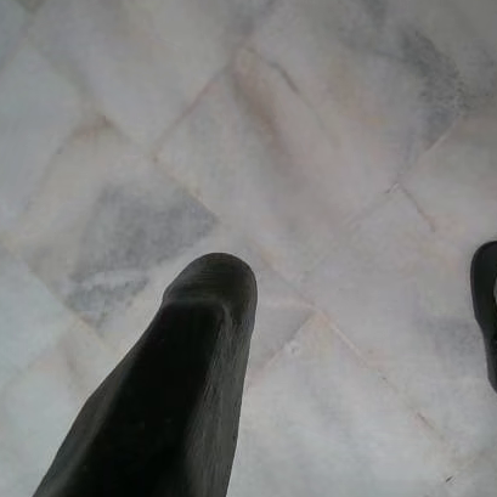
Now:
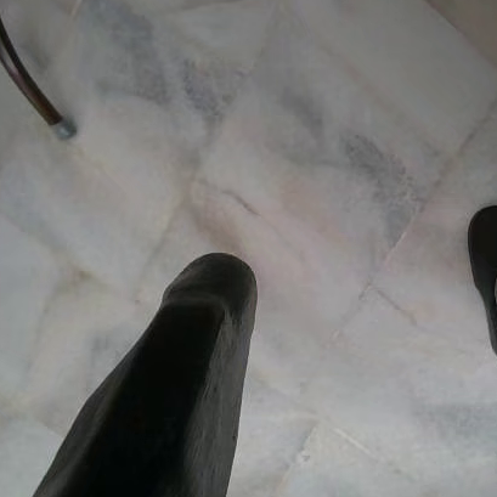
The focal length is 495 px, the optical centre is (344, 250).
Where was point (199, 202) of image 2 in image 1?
[244, 69]
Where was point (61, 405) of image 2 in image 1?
[52, 253]
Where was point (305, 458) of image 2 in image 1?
[293, 349]
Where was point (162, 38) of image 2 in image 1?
out of view
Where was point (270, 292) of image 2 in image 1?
[295, 172]
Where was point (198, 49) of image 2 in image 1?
out of view
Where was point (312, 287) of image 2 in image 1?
[339, 175]
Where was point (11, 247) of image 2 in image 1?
[38, 80]
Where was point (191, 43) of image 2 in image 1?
out of view
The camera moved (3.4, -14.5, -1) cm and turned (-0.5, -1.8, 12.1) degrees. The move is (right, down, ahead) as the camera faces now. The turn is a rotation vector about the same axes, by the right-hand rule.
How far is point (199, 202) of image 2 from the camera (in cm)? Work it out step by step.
In image 1: (244, 69)
Lens distortion: small
With the camera's turn undone = (244, 69) rotated by (0.5, 1.8, -12.1) degrees = (224, 89)
Parallax in y = 89 - 202 = -113 px
Pixels from centre = 89 - 250 = -161 px
Depth = (focal length * move down - pixels from centre * move ahead) / parallax = (495 * (-14.5) - (-161) * (-1)) / (-113) = (-7177.5 - 161) / (-113) = -7338.5 / (-113) = 64.9 cm
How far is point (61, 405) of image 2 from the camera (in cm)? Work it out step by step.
In image 1: (52, 253)
Lens distortion: small
With the camera's turn undone = (52, 253) rotated by (0.5, 1.8, -12.1) degrees = (79, 307)
Parallax in y = 307 - 405 = -98 px
Pixels from centre = 307 - 250 = 57 px
Depth = (focal length * move down - pixels from centre * move ahead) / parallax = (495 * (-14.5) - 57 * (-1)) / (-98) = (-7177.5 - (-57)) / (-98) = -7120.5 / (-98) = 72.7 cm
